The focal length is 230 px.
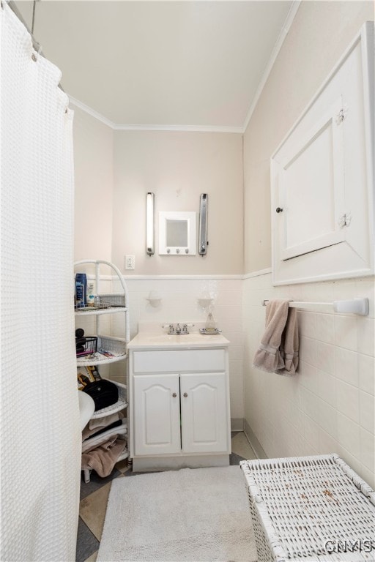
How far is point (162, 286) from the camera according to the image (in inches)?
73.0

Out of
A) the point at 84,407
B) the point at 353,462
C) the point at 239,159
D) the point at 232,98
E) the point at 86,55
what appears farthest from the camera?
the point at 239,159

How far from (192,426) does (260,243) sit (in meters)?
1.21

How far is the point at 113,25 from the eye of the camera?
1179 mm

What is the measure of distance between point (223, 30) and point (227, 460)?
239 cm

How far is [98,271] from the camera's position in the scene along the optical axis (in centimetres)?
161

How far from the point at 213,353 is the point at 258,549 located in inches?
31.1

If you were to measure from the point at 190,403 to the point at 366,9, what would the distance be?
1.72 meters

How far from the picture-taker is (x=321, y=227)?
2.84 feet

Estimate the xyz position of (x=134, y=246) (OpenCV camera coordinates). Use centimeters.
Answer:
(-43, -28, 186)

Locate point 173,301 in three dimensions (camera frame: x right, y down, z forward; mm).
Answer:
(-114, 166, 1851)

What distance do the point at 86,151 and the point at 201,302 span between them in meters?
1.42

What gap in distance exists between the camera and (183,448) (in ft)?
4.42

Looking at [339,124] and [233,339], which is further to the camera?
[233,339]

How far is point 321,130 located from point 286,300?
25.9 inches

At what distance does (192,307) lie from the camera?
73.1 inches

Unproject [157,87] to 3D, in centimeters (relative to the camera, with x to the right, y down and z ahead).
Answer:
(-20, -129, 154)

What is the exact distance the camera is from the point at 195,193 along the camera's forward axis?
74.2 inches

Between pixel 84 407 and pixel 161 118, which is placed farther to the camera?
pixel 161 118

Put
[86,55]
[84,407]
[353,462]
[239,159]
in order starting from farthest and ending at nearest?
[239,159] > [86,55] > [84,407] > [353,462]

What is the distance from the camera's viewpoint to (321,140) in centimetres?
85

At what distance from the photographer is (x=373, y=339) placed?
0.64 meters
